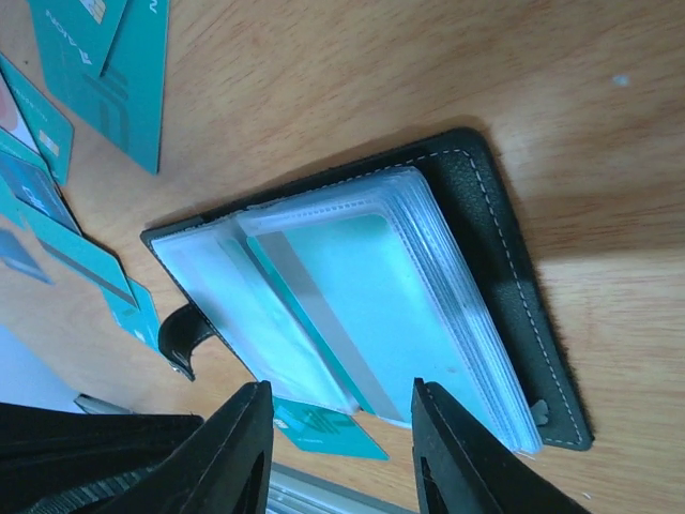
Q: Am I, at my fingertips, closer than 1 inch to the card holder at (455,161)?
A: no
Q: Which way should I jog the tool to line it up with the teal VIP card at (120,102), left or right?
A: Left, no doubt.
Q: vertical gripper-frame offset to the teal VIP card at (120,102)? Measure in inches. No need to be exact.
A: Go 2 inches up.
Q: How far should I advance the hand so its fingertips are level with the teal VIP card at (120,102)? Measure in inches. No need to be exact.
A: 3 inches ahead.
